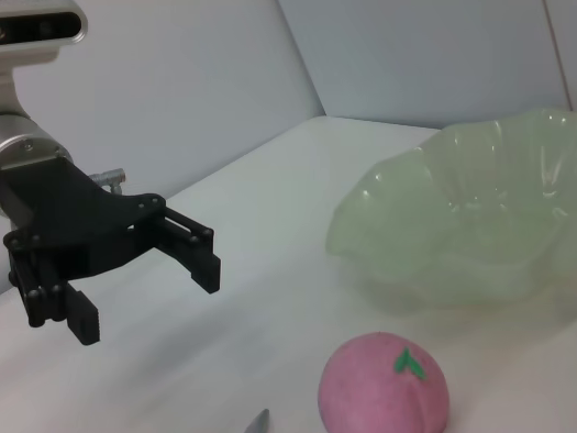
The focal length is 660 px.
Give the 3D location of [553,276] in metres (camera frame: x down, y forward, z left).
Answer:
(0.036, 0.412, -0.161)

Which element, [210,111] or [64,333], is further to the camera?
[210,111]

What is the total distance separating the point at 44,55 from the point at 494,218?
1.108ft

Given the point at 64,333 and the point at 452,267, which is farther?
the point at 64,333

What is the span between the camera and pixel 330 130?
86.9 centimetres

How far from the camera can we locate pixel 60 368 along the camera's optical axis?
579mm

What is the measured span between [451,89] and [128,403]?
0.43 m

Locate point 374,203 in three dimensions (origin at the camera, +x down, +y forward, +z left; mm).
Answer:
(-10, 526, -68)

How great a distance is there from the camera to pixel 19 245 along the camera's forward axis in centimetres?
33.9

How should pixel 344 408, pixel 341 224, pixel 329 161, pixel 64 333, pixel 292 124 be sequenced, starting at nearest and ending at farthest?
pixel 344 408, pixel 341 224, pixel 64 333, pixel 329 161, pixel 292 124

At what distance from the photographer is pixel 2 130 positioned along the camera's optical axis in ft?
1.34

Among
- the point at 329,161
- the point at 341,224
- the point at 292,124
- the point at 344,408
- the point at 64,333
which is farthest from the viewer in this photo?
the point at 292,124

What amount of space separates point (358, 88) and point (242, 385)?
47.1 centimetres

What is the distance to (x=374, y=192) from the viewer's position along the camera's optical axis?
531 mm

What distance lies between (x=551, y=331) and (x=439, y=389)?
3.61 inches

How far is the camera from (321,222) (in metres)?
0.64

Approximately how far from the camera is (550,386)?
0.36m

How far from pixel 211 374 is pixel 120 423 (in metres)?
0.07

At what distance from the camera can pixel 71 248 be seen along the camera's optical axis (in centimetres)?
34.3

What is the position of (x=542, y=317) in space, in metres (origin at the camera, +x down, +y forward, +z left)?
(0.060, 0.404, -0.151)

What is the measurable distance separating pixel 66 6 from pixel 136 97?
1.555 feet

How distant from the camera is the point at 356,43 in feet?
2.54
